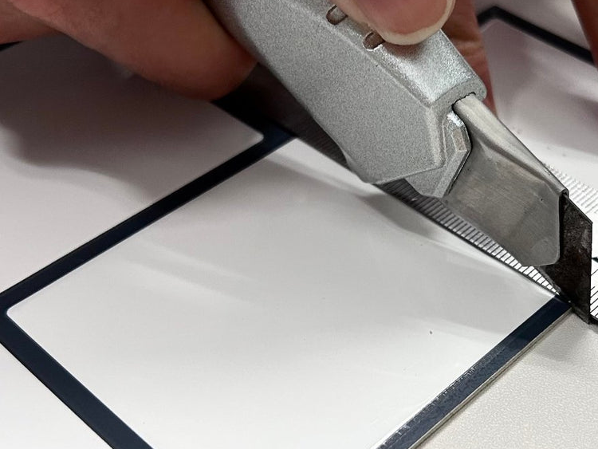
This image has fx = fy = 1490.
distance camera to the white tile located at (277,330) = 25.3 cm
